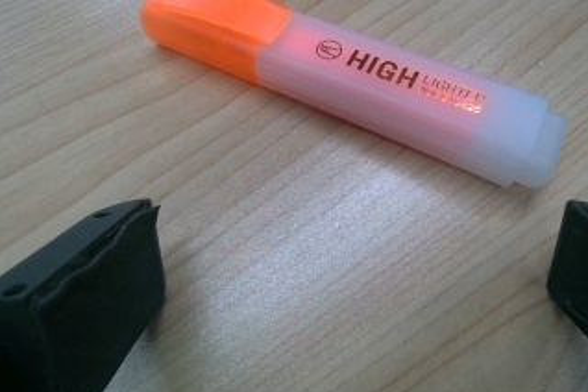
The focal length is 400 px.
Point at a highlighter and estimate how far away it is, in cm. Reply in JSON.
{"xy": [470, 121], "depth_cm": 9.7}
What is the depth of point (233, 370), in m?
0.088
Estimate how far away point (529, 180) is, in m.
0.098
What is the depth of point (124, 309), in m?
0.071
